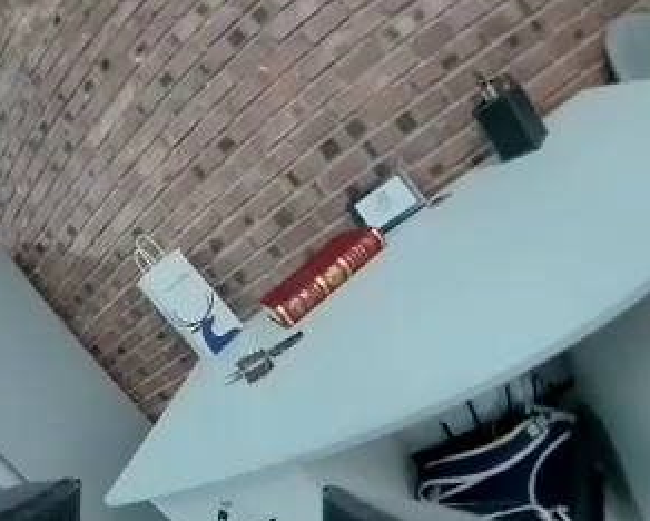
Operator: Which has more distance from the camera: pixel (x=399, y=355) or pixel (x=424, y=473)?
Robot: pixel (x=424, y=473)
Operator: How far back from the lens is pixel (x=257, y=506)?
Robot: about 429 millimeters
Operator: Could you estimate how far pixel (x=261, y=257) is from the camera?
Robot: about 893 millimeters
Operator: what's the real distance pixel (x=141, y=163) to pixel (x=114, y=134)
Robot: about 117 millimeters
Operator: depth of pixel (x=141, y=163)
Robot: about 824 millimeters
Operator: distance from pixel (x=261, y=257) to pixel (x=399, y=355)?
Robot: about 579 millimeters
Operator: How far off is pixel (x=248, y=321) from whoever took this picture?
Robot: about 901 millimeters
